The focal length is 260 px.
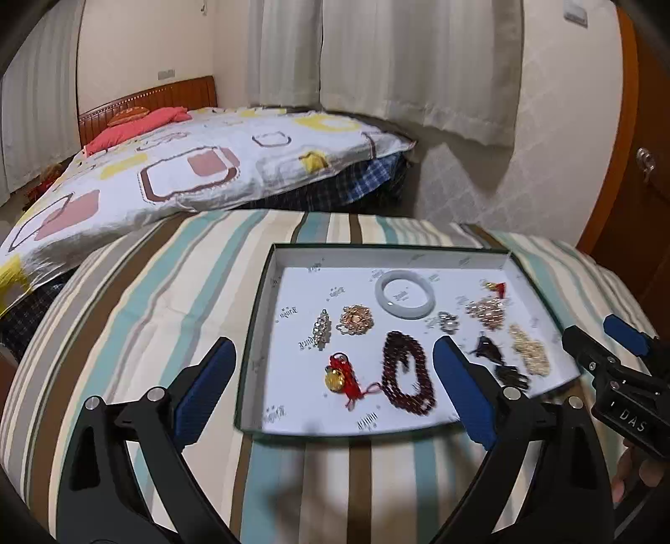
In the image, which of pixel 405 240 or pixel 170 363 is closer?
pixel 170 363

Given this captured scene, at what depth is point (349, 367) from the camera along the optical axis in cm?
20.6

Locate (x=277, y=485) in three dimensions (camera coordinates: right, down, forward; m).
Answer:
(-0.041, 0.154, 0.133)

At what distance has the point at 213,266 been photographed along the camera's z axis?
0.31m

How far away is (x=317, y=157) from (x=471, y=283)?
21.84 inches

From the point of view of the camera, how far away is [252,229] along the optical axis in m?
0.38

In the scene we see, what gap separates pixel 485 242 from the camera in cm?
38.3

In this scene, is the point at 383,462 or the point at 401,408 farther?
the point at 401,408

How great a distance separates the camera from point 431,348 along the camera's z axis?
0.23 m

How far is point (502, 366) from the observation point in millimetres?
203

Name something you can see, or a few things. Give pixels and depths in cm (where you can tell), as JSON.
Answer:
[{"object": "dark red bead bracelet", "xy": [408, 377]}, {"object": "striped bedspread", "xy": [176, 293], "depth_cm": 26.8}, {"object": "crystal brooch", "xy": [321, 329], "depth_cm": 24.7}, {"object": "shallow white-lined tray", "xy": [268, 335], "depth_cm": 23.6}, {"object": "pale jade bangle", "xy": [404, 294]}]

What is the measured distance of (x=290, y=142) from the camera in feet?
2.31

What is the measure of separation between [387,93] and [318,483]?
3.303 ft

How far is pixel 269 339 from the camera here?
0.23 metres

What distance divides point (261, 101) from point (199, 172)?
1.06 m

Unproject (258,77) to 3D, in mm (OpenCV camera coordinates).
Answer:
(-464, -1159, 1183)

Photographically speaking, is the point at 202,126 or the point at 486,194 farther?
the point at 202,126

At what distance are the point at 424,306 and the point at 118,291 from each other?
1.289ft
